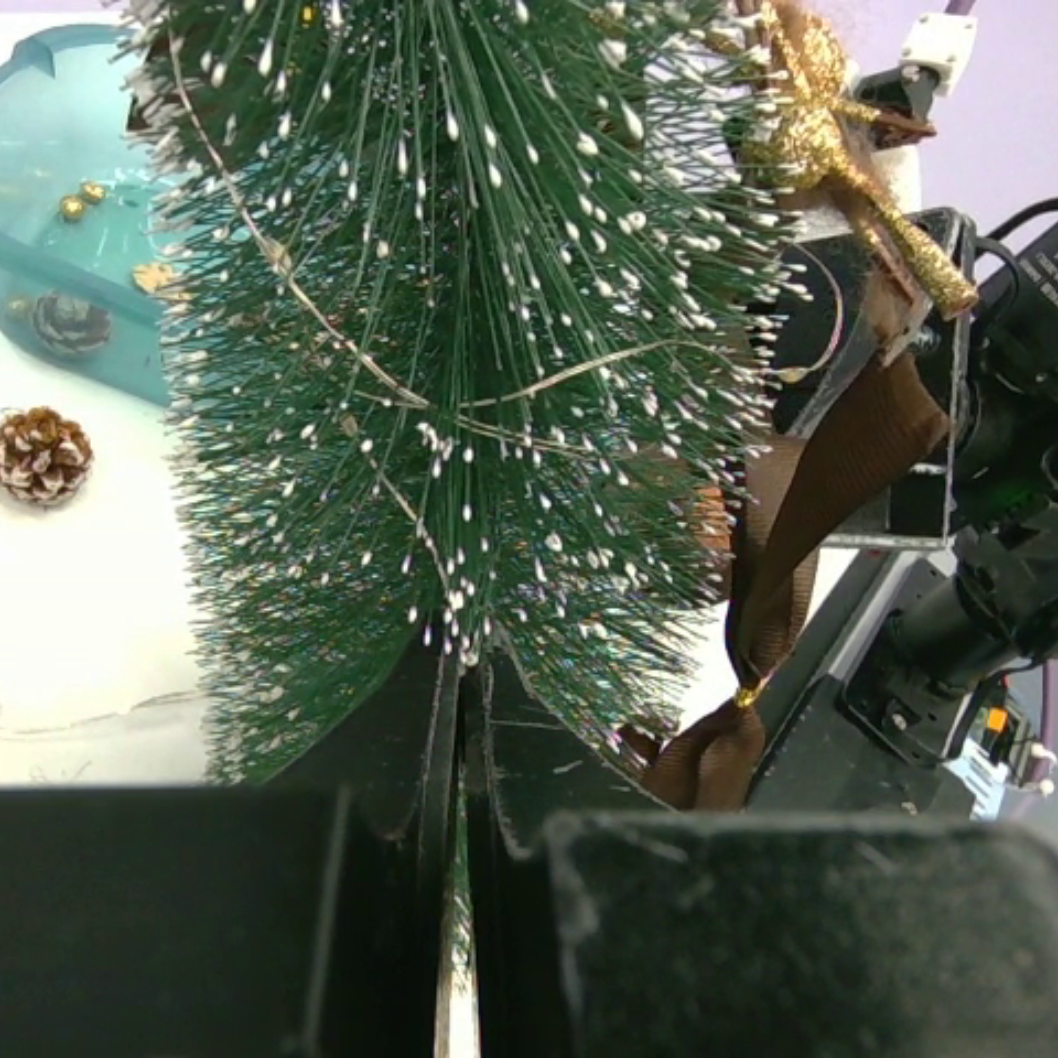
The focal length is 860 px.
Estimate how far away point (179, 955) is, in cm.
3.0
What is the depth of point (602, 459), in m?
0.123
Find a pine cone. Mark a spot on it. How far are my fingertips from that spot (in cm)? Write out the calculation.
Where the fingertips would meet: at (460, 641), depth ≈ 14.9 cm
Pine cone: at (38, 450), depth ≈ 37.7 cm
Ahead = object depth - fingertip depth = 37.7 - 14.9 = 22.8 cm
Right of the fingertips ≈ -18.4 cm
Down from the fingertips ≈ -5.4 cm
Distance = √(ahead² + right² + down²) = √(22.8² + (-18.4)² + (-5.4)²) = 29.8 cm
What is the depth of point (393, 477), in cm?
12.3
